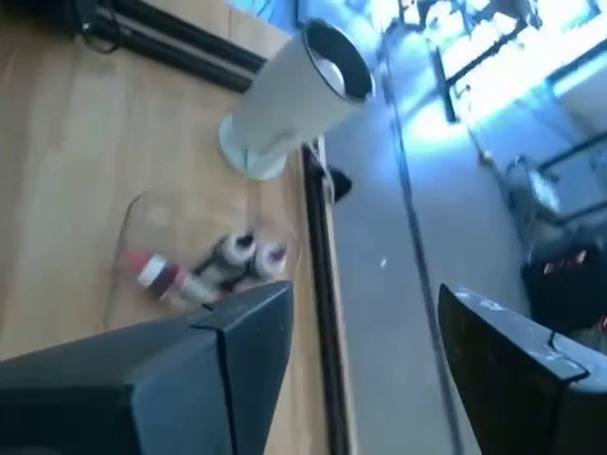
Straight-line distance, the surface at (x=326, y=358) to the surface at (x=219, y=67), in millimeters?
Close to 407 mm.
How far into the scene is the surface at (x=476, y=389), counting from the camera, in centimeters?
It's roughly 8.3 cm from the lens.
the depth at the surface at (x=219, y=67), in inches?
Somewhere near 22.3 in.
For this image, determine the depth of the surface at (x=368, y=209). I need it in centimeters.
I'd estimate 203.1 cm.
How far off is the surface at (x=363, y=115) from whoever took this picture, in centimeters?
It's 231.0 cm away.
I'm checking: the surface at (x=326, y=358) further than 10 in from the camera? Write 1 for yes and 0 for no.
1
